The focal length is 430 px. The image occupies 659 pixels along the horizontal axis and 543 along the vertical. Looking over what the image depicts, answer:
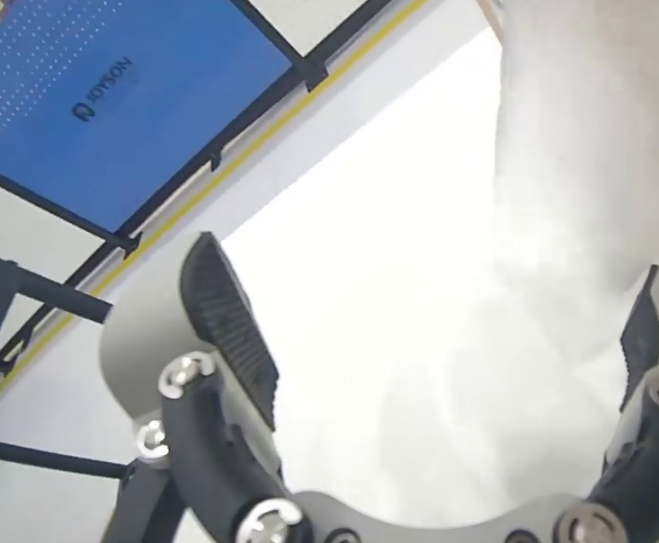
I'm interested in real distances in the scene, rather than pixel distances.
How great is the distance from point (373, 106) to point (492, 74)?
1.56 m

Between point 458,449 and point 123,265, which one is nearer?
point 458,449

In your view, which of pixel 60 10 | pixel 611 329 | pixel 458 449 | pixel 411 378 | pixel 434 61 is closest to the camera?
pixel 611 329

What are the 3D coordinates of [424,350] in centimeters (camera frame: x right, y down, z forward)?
(4.6, 3.9, 20.9)

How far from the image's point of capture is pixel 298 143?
79.00 inches

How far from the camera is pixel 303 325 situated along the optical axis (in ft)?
0.94

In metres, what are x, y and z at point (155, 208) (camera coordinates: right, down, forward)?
(-0.993, -0.369, 2.720)

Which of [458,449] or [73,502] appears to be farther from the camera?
[73,502]

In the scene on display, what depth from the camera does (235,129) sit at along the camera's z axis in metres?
2.44

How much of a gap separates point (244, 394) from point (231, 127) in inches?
99.31

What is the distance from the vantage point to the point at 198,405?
8.1 centimetres

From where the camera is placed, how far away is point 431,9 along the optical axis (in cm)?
181.4

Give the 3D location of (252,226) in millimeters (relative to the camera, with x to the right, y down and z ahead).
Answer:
(-66, -40, 399)

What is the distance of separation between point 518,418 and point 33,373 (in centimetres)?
328.1

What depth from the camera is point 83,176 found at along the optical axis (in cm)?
252.0

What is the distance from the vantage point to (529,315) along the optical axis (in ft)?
0.58

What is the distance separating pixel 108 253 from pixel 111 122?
2.857ft

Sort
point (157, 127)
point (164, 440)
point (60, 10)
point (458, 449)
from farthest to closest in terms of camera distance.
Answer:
point (157, 127), point (60, 10), point (458, 449), point (164, 440)

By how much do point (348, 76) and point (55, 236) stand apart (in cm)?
189.2

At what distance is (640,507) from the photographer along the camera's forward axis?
57 millimetres

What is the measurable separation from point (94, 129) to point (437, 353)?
2.56 metres

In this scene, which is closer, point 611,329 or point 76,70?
point 611,329

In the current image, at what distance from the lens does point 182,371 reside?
85mm
